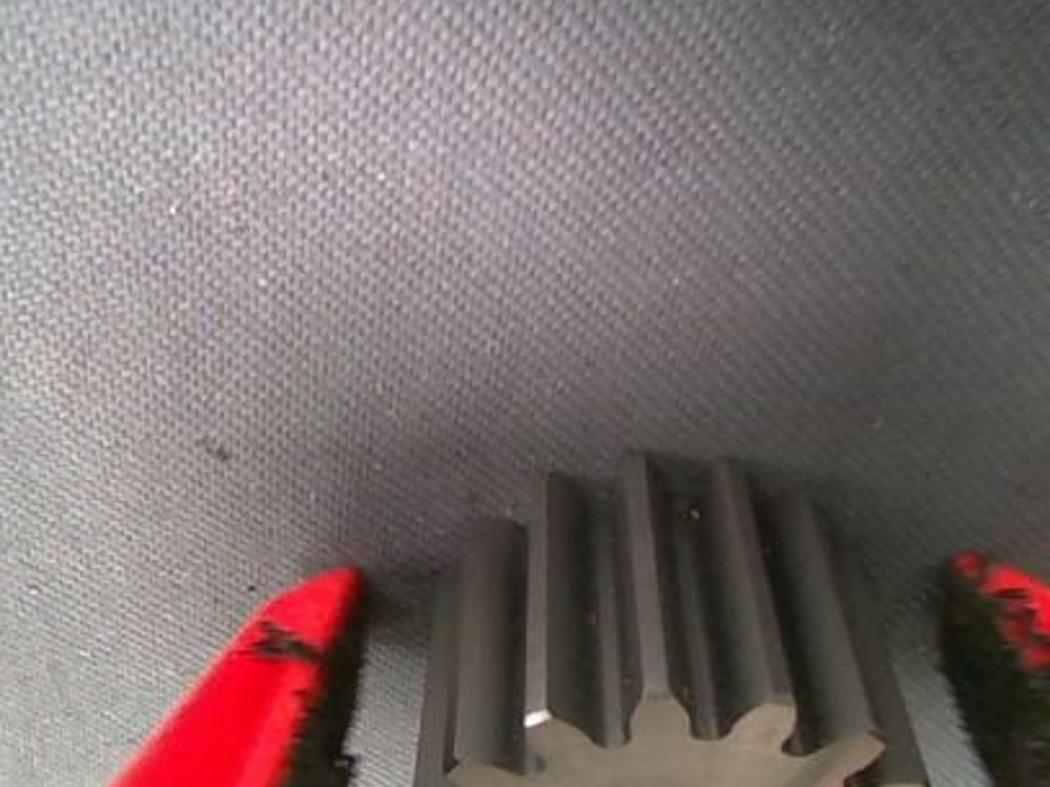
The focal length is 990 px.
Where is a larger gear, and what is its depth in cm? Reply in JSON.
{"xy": [659, 734], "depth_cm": 7.0}
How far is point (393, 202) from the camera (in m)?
0.073
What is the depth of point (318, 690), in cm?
7.6
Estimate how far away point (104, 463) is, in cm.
8.5
